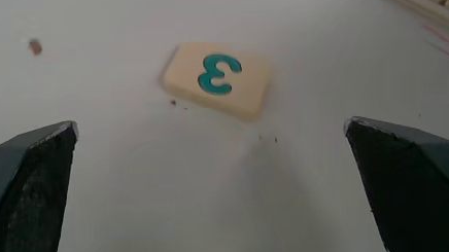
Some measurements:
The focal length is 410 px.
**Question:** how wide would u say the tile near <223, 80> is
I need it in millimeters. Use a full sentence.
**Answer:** A grasp on the tile near <223, 80> requires a jaw opening of about 37 mm.

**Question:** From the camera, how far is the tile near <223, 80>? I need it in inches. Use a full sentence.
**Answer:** Relative to the camera, the tile near <223, 80> sits at a depth of 6 in.

